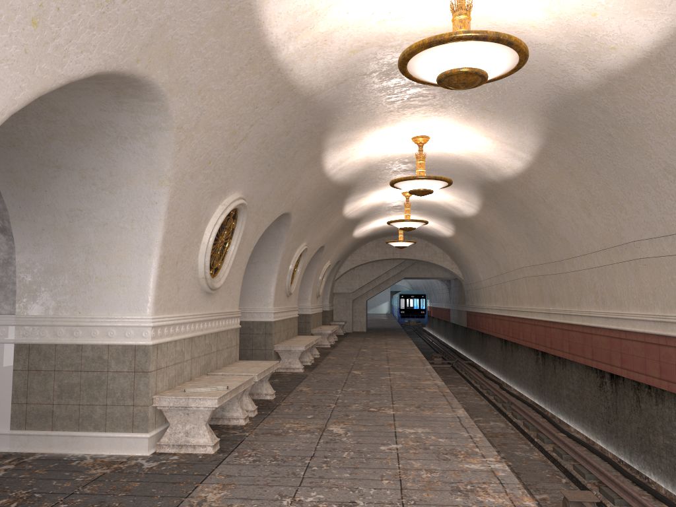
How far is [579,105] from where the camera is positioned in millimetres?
6545

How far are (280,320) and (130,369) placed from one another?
688cm

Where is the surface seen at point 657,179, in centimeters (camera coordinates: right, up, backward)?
(353, 82, -648)

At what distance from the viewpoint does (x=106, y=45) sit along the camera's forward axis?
335cm

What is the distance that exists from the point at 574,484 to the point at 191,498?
598cm

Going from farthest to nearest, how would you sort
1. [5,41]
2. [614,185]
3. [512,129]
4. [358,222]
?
1. [358,222]
2. [512,129]
3. [614,185]
4. [5,41]

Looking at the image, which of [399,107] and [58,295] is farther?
[399,107]

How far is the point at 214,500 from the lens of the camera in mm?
4037

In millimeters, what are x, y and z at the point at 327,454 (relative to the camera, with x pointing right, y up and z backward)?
(-98, -1806, -5260)

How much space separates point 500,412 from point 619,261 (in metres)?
5.91

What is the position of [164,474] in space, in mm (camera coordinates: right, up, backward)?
(-1373, -1750, -4639)

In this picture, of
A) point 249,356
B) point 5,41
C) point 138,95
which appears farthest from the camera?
point 249,356

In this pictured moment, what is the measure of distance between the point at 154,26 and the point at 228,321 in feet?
16.3

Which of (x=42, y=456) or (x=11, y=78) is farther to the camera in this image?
(x=42, y=456)

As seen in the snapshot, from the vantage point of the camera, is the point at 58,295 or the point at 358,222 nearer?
the point at 58,295

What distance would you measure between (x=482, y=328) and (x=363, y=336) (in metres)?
4.61

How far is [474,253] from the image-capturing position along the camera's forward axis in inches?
727

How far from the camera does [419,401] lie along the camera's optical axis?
809 centimetres

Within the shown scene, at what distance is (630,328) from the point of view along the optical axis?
8230 mm

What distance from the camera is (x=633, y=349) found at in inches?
322

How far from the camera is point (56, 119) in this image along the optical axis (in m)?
4.55

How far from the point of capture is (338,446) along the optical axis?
5.55 m

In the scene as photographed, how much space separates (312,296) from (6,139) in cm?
1308
